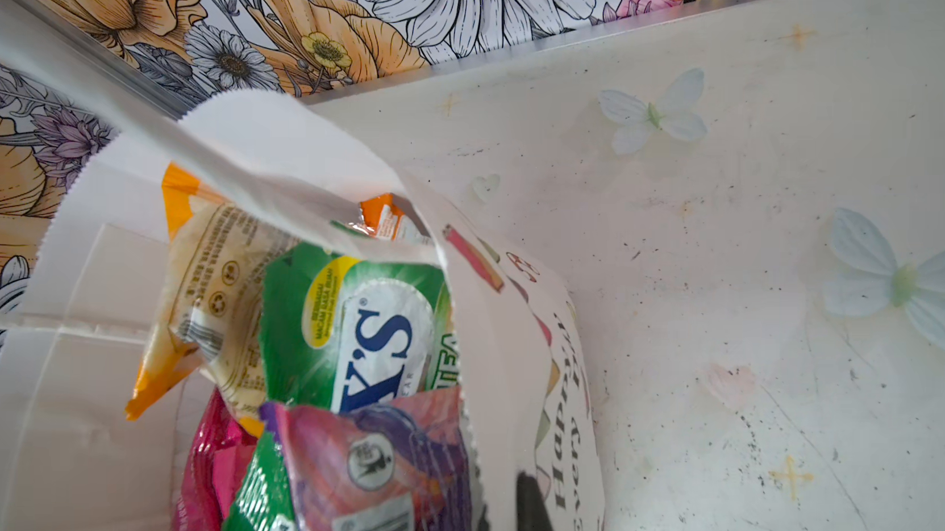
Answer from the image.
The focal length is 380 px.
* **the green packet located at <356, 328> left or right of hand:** Left.
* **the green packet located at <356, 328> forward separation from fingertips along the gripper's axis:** 5 cm.
